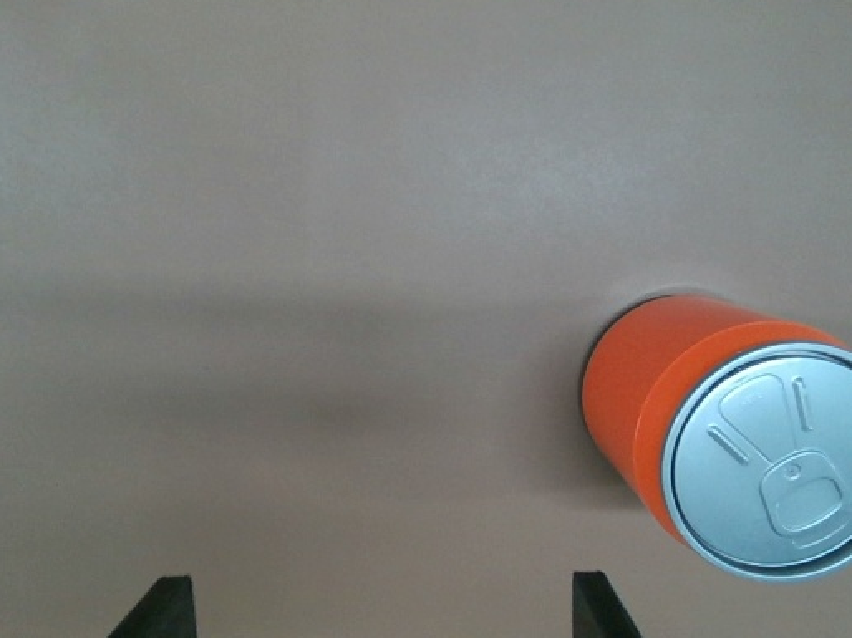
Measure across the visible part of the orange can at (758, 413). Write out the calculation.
Real size ≈ 16.7 cm
Opposite edges: (673, 536), (818, 329)
Size in pixels = √((818 − 673)² + (536 − 329)²) = 253 px
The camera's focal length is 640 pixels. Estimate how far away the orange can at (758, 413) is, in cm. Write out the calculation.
Distance = focal length × real size / size in pixels = 640 × 16.7 / 253 = 42.2 cm
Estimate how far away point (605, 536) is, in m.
0.650
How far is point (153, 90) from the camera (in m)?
0.569
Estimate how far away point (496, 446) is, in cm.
63.2
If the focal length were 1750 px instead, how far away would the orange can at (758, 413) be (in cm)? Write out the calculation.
Distance = focal length × real size / size in pixels = 1750 × 16.7 / 253 = 115.5 cm
